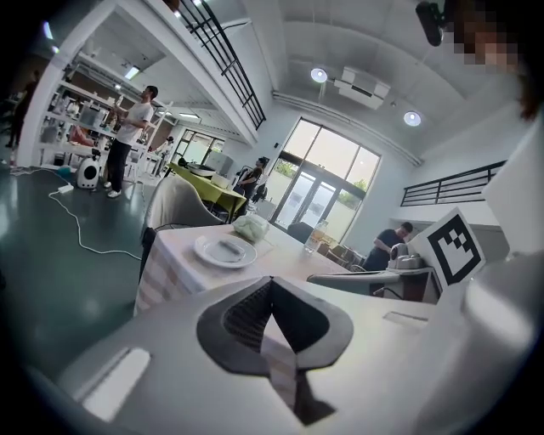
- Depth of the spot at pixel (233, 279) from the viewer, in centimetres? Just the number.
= 22.2
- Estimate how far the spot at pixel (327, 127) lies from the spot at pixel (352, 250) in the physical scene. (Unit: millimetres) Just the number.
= 4525
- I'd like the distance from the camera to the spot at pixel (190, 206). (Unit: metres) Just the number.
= 0.694
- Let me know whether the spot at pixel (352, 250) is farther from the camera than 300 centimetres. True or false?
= true
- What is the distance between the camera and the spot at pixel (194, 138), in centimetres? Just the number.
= 492.6
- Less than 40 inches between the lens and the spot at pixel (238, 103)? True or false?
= false
